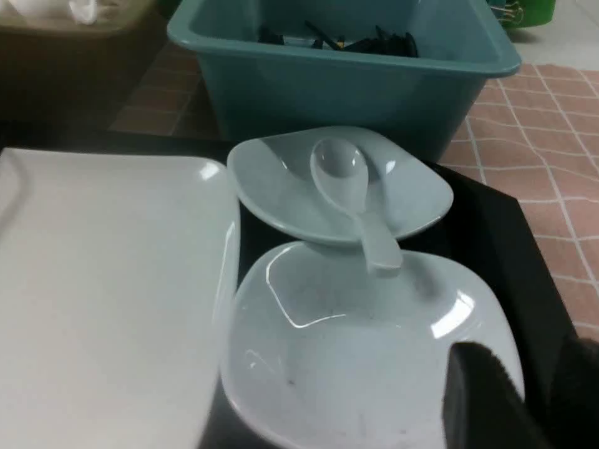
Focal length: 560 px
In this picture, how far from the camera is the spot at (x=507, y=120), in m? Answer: 0.488 m.
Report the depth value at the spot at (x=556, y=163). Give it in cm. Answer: 43.3 cm.
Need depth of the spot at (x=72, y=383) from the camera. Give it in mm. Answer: 253 mm.
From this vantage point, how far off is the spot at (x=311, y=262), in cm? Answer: 29.6 cm.
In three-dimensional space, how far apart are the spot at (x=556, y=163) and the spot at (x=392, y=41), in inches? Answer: 9.1 in.
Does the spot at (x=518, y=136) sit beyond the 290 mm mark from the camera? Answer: Yes.
